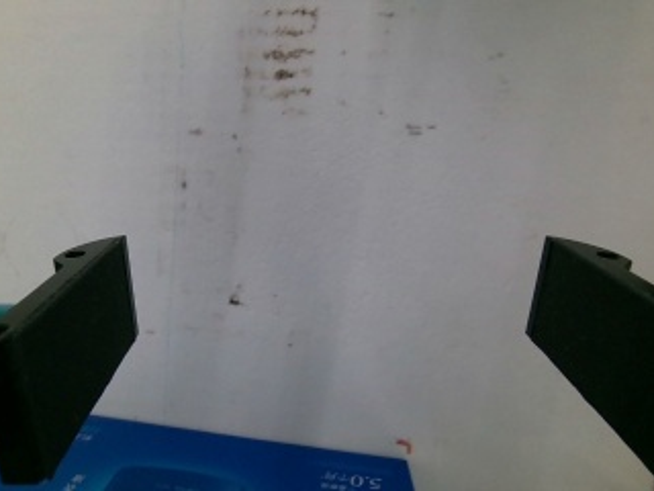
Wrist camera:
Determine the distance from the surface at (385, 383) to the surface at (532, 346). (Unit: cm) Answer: approx. 8.8 centimetres
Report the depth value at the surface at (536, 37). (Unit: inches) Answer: approx. 9.9 inches
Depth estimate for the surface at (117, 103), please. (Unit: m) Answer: approx. 0.256 metres
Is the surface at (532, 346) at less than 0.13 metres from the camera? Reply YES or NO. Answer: NO
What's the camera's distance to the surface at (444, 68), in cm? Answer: approx. 25.2 centimetres
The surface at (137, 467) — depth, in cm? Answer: approx. 23.3 centimetres
